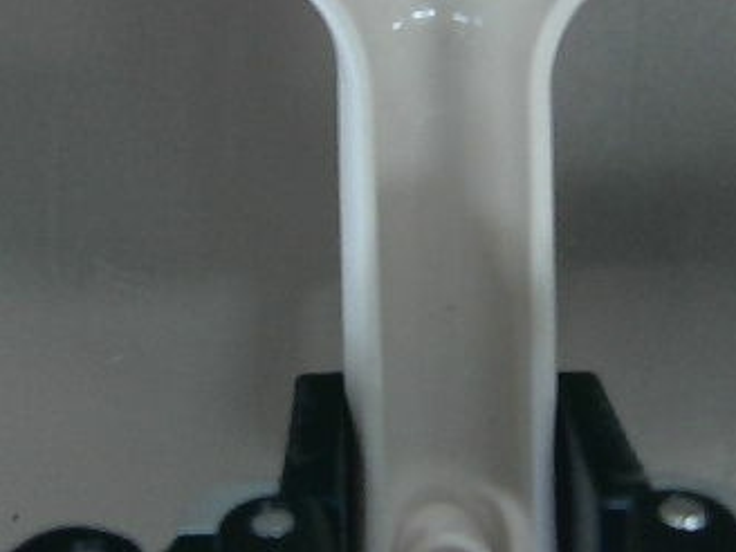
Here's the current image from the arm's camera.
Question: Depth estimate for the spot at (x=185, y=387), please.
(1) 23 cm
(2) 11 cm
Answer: 1

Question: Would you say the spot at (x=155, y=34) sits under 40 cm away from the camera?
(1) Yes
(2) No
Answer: 1

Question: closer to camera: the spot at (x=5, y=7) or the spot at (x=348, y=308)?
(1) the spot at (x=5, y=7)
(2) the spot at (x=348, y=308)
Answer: 2

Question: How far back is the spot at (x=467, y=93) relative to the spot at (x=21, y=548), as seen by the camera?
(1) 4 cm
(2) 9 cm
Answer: 1

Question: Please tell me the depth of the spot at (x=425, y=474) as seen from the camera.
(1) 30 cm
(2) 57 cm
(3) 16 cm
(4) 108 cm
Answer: 3

